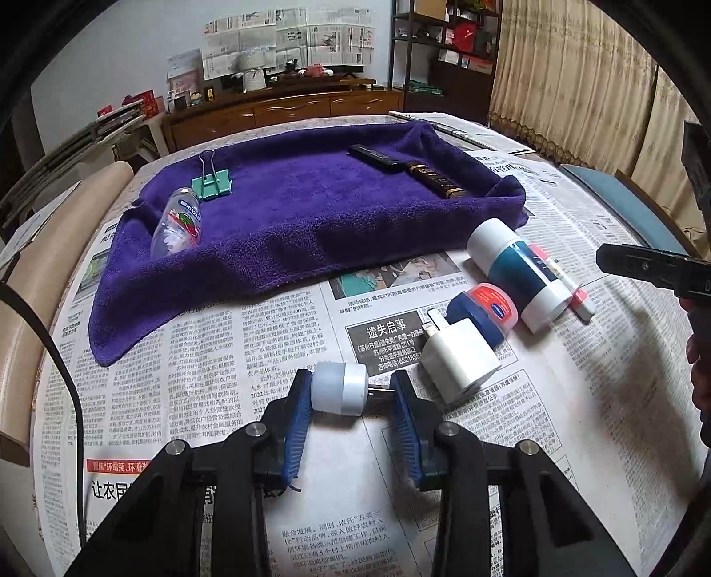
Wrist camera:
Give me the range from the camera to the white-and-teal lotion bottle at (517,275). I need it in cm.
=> I'd say 14.0 centimetres.
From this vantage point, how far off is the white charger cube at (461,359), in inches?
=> 4.2 inches.
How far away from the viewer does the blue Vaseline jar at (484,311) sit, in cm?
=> Roughly 13.0 centimetres.
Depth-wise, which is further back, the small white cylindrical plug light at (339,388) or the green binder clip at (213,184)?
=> The green binder clip sits farther back.
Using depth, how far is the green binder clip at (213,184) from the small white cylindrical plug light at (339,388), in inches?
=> Straight line: 9.6 inches.
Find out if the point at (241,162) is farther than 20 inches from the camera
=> No
